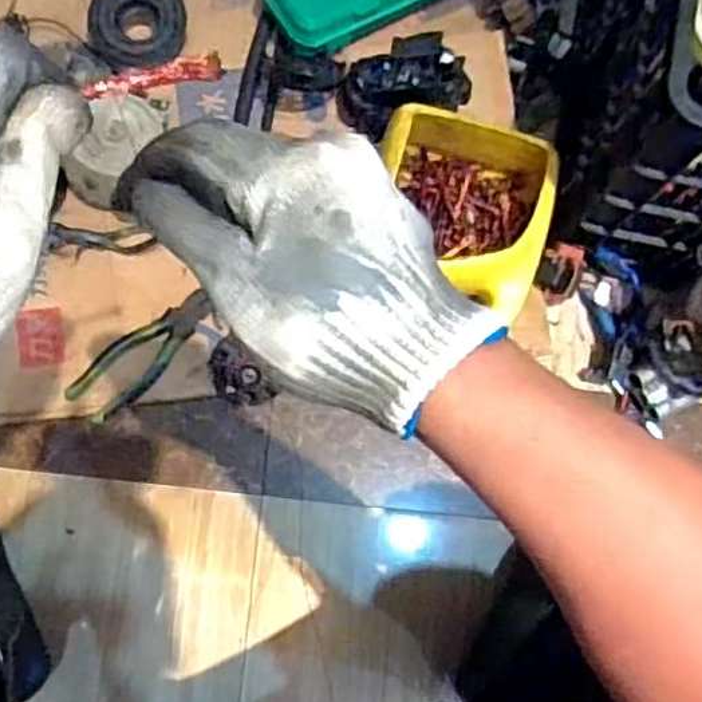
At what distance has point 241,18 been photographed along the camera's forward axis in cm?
91.8

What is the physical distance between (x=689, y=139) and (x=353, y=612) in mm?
512

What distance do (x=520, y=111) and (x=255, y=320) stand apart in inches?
29.59

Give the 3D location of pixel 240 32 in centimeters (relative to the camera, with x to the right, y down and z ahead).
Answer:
(-12.9, -34.6, 91.3)

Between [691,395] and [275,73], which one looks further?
[275,73]

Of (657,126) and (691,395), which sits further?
(691,395)

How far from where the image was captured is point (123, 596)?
740 mm

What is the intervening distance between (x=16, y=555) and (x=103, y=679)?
0.15 metres

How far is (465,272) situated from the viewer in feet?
2.63

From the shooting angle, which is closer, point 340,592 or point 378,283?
point 378,283

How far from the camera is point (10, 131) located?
9.44 inches

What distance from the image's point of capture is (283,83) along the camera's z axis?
899 mm

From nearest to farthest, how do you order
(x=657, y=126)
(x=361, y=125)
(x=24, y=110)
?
1. (x=24, y=110)
2. (x=657, y=126)
3. (x=361, y=125)

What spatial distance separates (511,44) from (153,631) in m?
0.74

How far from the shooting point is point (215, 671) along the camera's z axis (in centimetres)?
73.0

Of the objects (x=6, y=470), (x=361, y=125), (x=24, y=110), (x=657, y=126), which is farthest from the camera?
(x=361, y=125)

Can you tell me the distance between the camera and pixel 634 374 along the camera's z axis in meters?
0.83

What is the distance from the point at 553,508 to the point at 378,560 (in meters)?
0.56

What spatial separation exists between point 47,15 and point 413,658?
81.1 cm

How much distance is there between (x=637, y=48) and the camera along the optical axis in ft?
2.49

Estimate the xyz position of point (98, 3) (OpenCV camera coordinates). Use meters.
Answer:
(-0.280, -0.371, 0.882)

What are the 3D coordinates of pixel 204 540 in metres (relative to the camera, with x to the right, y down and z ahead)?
(-0.153, 0.198, 0.762)

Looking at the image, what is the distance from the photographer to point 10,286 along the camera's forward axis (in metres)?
0.23
